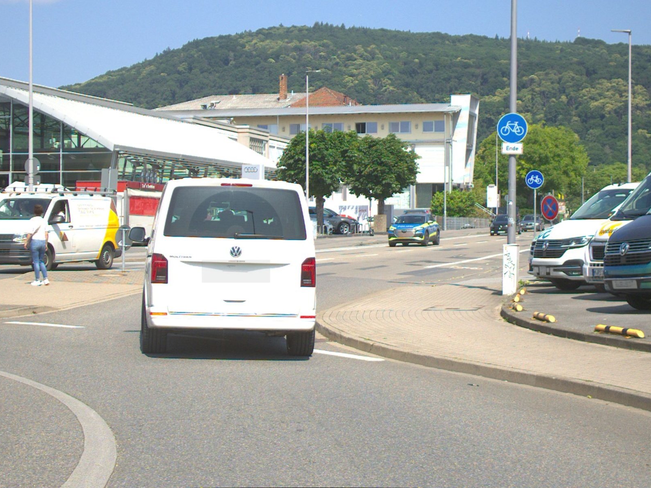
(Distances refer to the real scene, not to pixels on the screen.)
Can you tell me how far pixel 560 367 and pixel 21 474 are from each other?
24.4 feet

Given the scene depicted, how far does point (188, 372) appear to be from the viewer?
13781 millimetres

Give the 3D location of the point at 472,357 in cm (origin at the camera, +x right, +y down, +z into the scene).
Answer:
(157, 120, 1494)

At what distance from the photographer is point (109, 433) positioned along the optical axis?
9130mm

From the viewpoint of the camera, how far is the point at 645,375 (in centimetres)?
1324

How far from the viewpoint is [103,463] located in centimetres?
801

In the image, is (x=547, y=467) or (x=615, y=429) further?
(x=615, y=429)

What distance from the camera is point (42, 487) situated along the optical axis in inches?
293

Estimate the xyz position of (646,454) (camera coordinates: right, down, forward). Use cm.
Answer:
(215, 140, 938)

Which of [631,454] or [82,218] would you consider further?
[82,218]

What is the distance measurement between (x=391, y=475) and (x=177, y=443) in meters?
1.68

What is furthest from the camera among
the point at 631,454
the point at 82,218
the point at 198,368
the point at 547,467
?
the point at 82,218

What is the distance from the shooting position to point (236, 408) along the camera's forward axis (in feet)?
36.1

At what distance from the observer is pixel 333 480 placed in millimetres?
8138

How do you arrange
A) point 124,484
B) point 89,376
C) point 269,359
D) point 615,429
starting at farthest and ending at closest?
1. point 269,359
2. point 89,376
3. point 615,429
4. point 124,484

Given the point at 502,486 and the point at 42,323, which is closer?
the point at 502,486

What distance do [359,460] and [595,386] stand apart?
13.9ft

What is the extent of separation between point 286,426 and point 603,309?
1074 centimetres

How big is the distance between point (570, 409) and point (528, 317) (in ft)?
24.8

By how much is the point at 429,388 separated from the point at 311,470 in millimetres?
4585

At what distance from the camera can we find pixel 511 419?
1087 centimetres

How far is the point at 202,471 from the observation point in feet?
26.8

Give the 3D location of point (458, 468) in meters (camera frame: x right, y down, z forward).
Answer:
(0.82, 1.38, 8.67)
